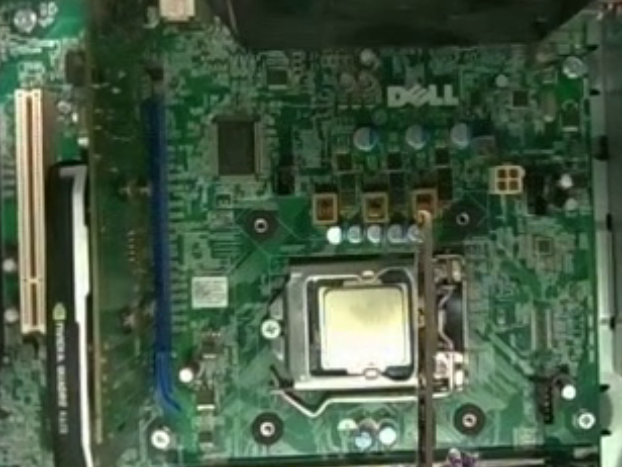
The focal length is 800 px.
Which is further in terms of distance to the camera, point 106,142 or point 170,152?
point 170,152

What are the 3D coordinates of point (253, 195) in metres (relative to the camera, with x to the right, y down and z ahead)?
(-0.021, -0.014, 0.300)

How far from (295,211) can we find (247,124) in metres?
0.04

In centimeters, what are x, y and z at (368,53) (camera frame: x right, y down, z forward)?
(2.1, -6.6, 29.0)

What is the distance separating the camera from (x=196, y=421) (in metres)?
0.30

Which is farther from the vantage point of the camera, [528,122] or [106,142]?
[528,122]

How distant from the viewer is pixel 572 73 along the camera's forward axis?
0.29m

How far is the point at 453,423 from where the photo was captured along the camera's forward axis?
0.30 m

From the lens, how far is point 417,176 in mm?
296

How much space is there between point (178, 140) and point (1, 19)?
80mm

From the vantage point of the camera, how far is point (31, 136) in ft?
0.94

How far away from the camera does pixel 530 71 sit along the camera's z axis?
0.958 ft

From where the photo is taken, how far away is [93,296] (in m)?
0.23

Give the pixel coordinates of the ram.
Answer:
(423,342)

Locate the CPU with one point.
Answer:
(358, 324)

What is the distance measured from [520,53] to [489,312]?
0.10 m

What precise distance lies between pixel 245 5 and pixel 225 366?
148 mm

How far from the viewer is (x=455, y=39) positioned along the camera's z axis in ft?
0.84
